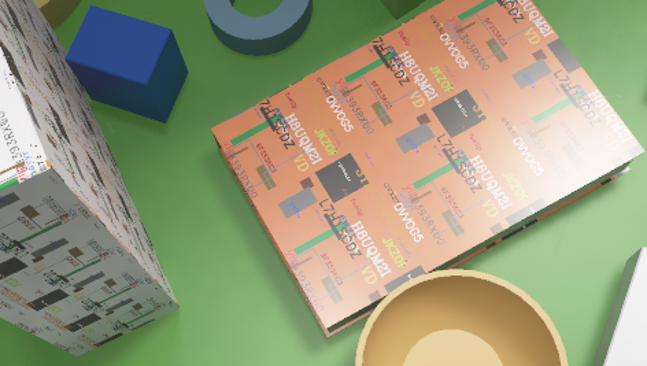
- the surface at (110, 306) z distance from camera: 40.8 centimeters.
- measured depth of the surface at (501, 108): 46.5 centimeters.
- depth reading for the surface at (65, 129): 34.3 centimeters.
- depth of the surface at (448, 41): 47.9 centimeters.
